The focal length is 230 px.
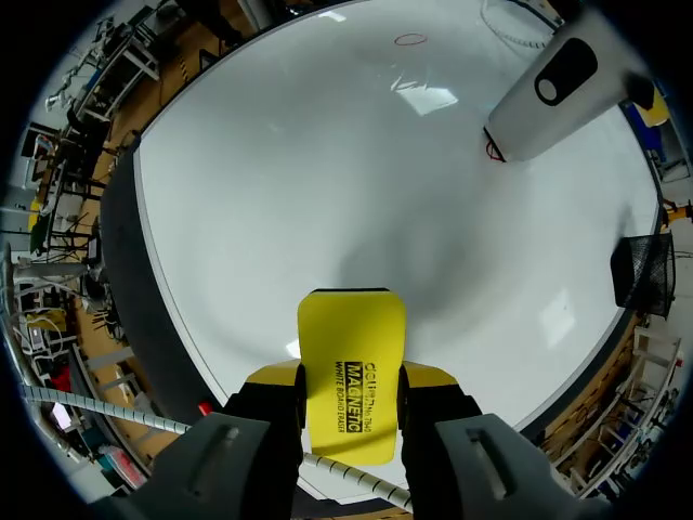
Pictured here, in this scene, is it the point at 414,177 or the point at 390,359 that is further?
the point at 414,177

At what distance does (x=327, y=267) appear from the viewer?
0.543 feet

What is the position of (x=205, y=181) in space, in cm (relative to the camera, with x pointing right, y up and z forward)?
(-14.2, 8.1, 17.7)

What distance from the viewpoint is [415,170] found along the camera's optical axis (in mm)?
159

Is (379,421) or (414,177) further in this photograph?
(414,177)

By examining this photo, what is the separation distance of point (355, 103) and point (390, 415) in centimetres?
22.4

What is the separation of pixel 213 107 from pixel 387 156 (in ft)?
0.685

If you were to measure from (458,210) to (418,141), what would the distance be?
6.4cm

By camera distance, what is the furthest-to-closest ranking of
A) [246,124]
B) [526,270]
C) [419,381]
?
[246,124] > [526,270] > [419,381]

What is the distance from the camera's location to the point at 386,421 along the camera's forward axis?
0.088 metres

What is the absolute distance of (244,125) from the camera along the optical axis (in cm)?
17.3

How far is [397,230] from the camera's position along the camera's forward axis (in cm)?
16.1

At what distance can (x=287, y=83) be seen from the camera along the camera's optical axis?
6.68 inches

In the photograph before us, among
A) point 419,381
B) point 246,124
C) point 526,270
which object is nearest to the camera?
point 419,381

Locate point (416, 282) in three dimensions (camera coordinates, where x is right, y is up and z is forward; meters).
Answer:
(0.046, -0.012, 0.160)

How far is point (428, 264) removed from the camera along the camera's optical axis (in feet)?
0.521

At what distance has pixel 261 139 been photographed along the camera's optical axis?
17.1cm

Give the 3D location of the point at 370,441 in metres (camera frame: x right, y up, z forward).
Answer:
(0.009, -0.087, 0.087)

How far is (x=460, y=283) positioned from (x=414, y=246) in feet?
0.149

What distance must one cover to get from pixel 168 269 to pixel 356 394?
0.221 metres

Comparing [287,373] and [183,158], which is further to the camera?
[183,158]

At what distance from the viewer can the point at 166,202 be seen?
182mm

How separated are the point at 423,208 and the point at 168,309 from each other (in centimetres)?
26.6
